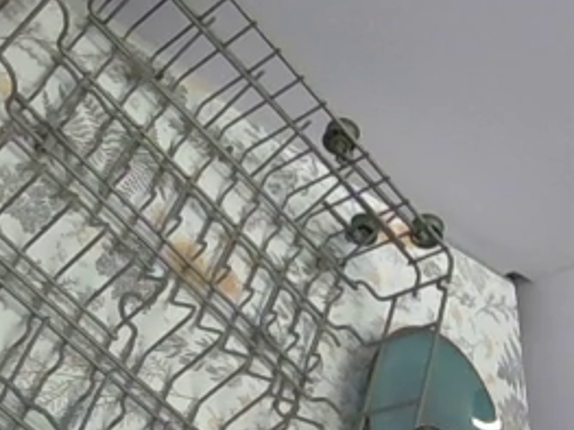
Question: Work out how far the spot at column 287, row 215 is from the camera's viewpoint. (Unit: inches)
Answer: Approx. 30.8 in

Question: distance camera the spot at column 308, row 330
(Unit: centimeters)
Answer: Approx. 75.3 cm

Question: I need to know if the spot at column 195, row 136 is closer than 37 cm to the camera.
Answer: No

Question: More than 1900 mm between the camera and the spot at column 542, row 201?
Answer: No

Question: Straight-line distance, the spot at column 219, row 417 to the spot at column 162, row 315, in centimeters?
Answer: Approx. 8.9 cm

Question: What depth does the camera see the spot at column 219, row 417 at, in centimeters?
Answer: Approx. 63.5 cm

